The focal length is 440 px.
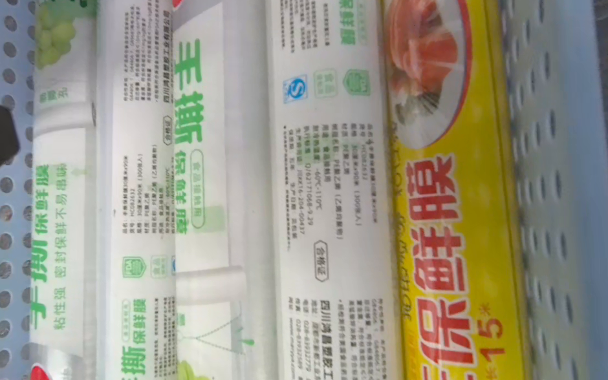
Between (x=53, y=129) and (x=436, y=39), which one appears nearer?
(x=436, y=39)

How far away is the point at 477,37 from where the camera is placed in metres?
0.166

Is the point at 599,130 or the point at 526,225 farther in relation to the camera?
the point at 526,225

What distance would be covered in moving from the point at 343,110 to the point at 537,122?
0.057m

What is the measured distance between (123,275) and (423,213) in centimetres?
12.8

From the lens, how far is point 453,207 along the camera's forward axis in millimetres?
163

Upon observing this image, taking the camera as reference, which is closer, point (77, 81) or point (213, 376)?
point (213, 376)

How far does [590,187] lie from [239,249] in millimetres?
109

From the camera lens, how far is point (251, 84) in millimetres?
181

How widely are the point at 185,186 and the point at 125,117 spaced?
4.7cm

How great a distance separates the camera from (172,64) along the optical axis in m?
0.206

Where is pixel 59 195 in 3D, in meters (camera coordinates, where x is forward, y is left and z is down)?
(0.205, 0.127, 0.003)

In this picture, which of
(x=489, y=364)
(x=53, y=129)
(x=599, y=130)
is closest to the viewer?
(x=599, y=130)

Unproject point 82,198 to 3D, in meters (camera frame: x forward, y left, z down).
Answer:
(0.209, 0.116, 0.004)

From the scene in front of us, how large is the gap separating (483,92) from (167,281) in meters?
0.143

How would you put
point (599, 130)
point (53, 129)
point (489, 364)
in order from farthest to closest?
point (53, 129) → point (489, 364) → point (599, 130)

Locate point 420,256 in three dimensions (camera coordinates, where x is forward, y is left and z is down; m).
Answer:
(0.167, -0.038, 0.022)

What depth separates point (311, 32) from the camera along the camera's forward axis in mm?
171

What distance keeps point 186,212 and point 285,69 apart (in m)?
0.068

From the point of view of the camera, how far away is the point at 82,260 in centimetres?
20.6

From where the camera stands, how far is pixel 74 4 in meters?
0.215

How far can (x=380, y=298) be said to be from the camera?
6.60 inches

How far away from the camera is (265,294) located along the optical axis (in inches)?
6.98
